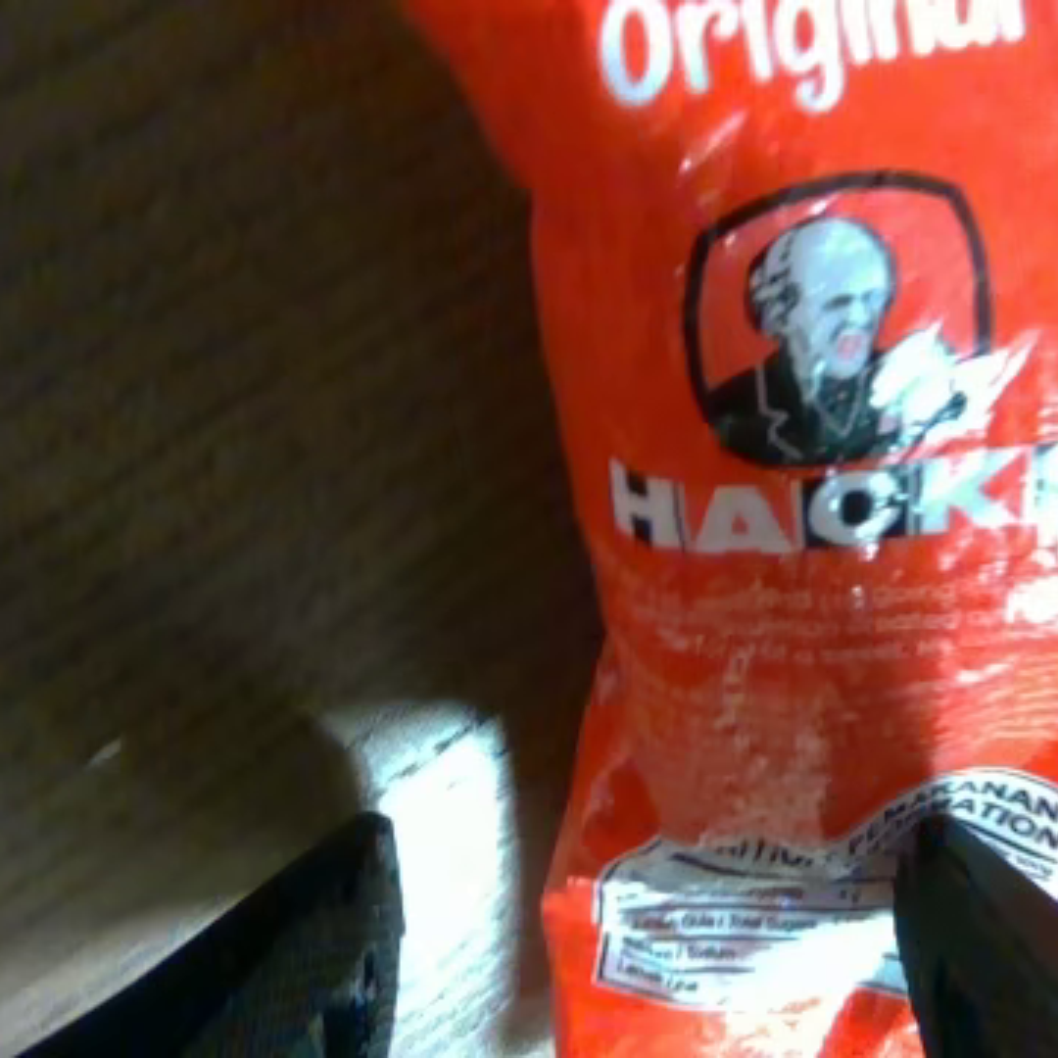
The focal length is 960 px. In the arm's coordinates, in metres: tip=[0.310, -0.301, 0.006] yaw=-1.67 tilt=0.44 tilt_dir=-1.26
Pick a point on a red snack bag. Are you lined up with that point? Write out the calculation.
Red snack bag: at (994, 260)
Going straight down, the gripper lands at: (635, 868)
Offset right in the picture ≈ 0.017 m
Offset up in the picture ≈ 0.059 m
Picture right, in the arm's axes = (cos(yaw), sin(yaw)) = (cos(-1.67), sin(-1.67)) = (-0.099, -0.995)
Picture up, in the arm's axes = (-sin(yaw), cos(yaw)) = (0.995, -0.099)
Move = offset right × picture right + offset up × picture up = 0.017 × (-0.099, -0.995) + 0.059 × (0.995, -0.099) = (0.057, -0.023) m
Goal = tip + move = (0.310, -0.301) + (0.057, -0.023) = (0.367, -0.324) m
Distance to move = √(0.057² + (-0.023)²) = 0.061 m
Lined up (within 0.02 m)? 0.061 ≥ 0.02, so no
